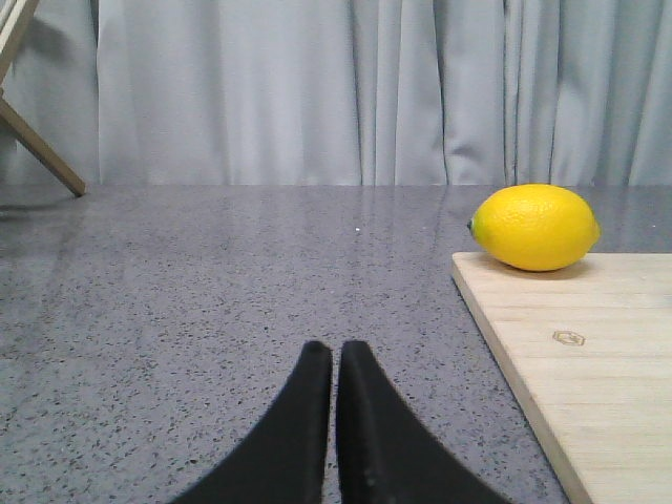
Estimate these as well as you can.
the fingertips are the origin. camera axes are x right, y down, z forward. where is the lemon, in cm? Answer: [14.0, -3.6, 24.9]
